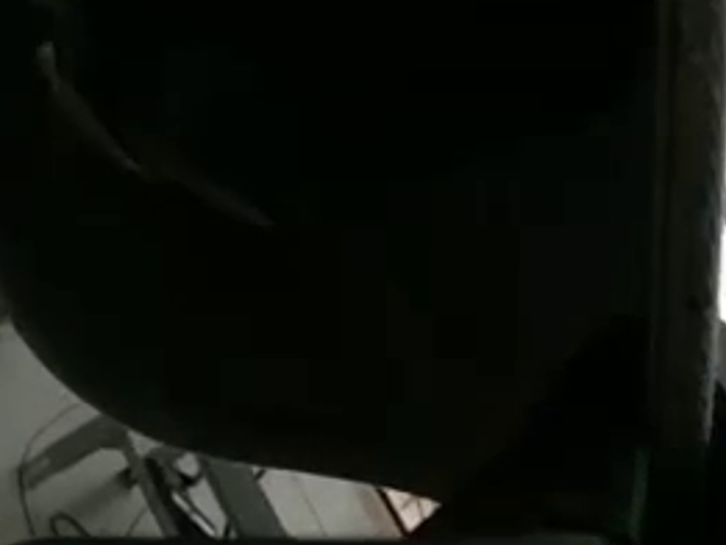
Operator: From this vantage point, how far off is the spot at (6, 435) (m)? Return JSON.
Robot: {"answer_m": 2.959}
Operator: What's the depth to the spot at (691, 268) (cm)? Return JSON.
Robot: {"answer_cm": 7.3}
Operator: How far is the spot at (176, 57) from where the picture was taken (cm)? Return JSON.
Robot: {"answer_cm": 16.7}
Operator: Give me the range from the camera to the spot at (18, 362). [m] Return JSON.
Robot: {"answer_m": 3.278}
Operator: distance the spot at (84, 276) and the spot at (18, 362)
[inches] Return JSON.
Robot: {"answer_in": 129.0}
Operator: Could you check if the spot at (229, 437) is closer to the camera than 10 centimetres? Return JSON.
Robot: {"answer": false}
